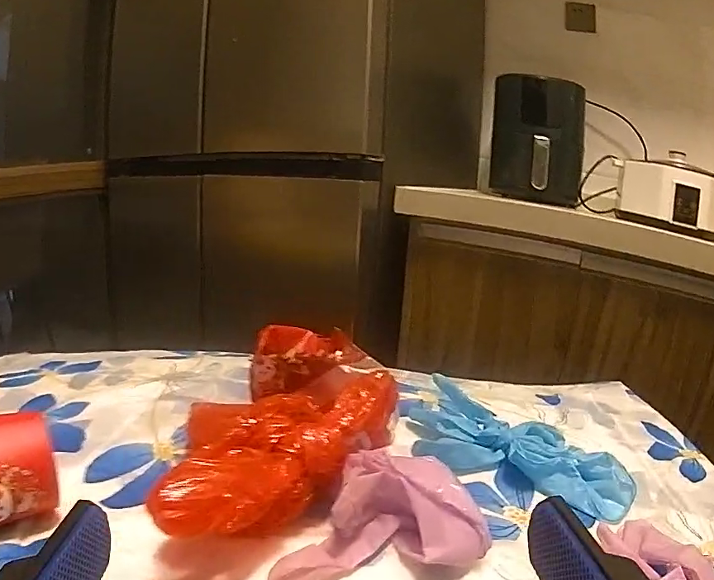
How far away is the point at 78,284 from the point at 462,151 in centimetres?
103.3

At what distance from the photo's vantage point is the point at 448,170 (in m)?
1.153

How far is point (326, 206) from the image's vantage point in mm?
853

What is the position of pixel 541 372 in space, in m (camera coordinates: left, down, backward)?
(-0.327, 0.136, -0.853)

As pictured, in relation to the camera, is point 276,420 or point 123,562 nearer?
point 123,562

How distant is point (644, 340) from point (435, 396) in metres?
0.529

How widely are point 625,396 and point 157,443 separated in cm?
46.7

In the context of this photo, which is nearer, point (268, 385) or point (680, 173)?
point (268, 385)

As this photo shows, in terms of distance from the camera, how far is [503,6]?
4.126 ft

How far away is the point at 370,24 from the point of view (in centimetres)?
75.7

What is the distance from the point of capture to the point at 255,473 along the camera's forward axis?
20.4cm

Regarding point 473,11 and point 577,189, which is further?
point 473,11

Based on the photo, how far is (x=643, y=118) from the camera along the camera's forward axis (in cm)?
114.3

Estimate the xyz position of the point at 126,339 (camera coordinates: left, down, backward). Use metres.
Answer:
(0.577, 0.111, -1.184)

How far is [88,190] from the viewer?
1145mm

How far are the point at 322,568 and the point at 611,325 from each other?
73.8cm

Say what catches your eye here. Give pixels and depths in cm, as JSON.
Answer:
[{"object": "red plastic bag", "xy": [273, 455], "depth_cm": 22.2}]

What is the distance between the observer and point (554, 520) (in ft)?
0.316
